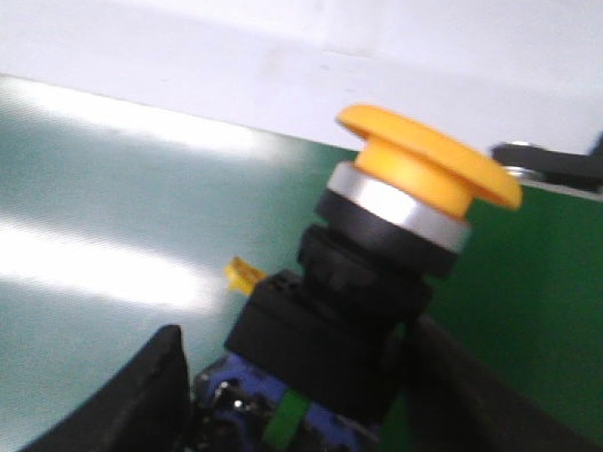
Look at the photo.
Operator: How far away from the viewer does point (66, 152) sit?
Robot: Around 228 mm.
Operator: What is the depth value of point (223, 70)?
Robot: The depth is 303 mm.
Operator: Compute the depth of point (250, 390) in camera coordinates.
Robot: The camera is 100 mm from point (250, 390).
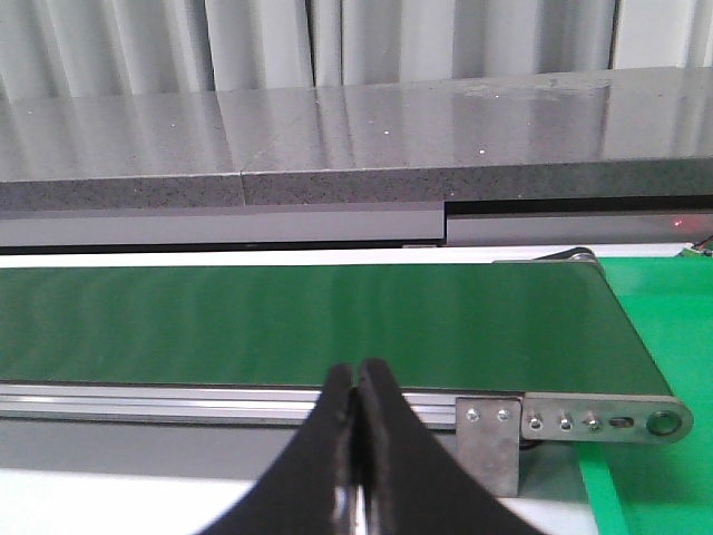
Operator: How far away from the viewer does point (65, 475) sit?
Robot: Around 355 mm.
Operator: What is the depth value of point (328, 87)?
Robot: The depth is 1122 mm.
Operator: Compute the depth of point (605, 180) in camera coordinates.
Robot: The camera is 553 mm from point (605, 180).
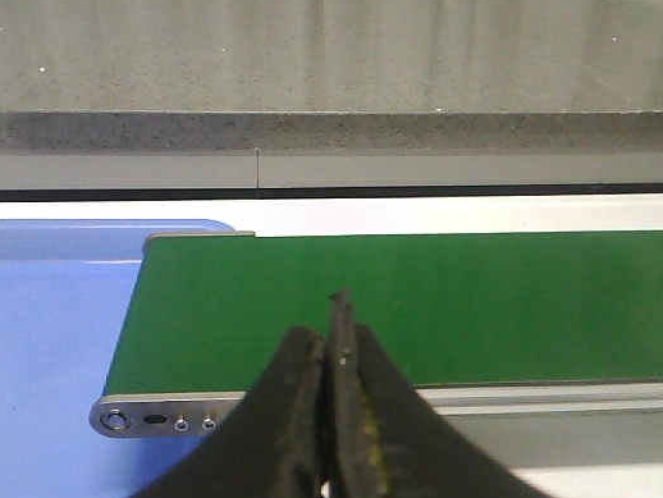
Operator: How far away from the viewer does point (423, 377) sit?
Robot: Around 348 mm.
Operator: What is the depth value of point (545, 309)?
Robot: The depth is 398 mm.
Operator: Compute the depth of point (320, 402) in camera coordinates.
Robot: The camera is 103 mm from point (320, 402).
